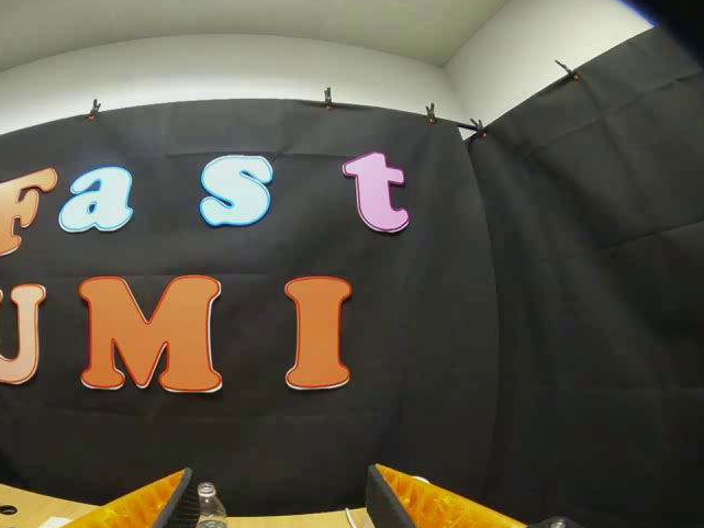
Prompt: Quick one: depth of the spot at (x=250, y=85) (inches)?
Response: 52.2 inches

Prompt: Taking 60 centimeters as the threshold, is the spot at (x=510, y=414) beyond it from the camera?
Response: Yep

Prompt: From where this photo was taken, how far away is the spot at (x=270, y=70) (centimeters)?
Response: 143.9 centimeters

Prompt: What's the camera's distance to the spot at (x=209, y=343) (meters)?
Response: 0.751 meters

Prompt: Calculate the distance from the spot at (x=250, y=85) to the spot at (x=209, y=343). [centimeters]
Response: 126.9 centimeters

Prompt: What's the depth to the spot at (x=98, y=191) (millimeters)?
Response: 769 millimeters

